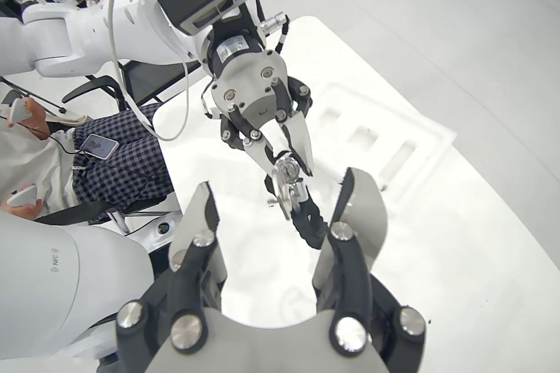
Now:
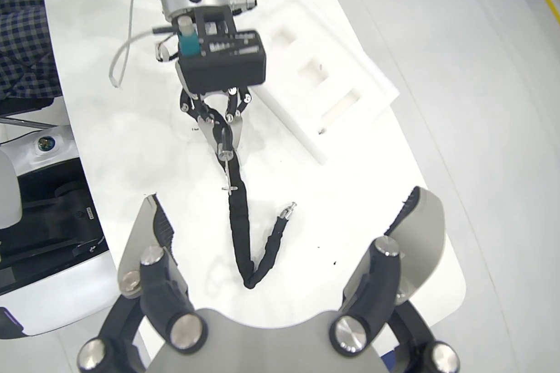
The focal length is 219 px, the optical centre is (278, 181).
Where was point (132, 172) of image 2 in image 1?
[228, 249]
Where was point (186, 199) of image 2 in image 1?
[271, 268]
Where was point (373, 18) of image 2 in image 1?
[416, 52]
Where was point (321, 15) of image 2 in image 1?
[360, 87]
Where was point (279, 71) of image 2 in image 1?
[330, 144]
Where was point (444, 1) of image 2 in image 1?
[488, 9]
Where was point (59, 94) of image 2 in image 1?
[171, 191]
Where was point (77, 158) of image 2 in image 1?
hidden
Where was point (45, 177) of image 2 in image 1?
[163, 254]
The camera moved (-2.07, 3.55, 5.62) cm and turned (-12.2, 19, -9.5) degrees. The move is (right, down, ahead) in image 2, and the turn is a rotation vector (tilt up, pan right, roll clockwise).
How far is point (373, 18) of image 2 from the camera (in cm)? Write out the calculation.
In image 1: (416, 52)
Lens distortion: too large to triangulate
Depth by eye ≈ 125.6 cm
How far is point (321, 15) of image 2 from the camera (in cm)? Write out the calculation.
In image 1: (360, 87)
Lens distortion: too large to triangulate
Depth by eye ≈ 44.1 cm
